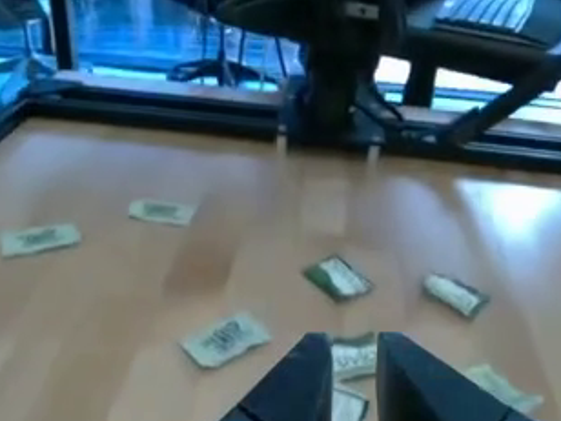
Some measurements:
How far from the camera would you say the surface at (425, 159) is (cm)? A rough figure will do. 71 centimeters.
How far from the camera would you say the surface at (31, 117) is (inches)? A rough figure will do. 28 inches.
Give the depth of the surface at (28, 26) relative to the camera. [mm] 2934 millimeters.
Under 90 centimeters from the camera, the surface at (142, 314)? Yep.
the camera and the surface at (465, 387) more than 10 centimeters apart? Nope.
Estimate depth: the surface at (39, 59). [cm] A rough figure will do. 303 centimeters.
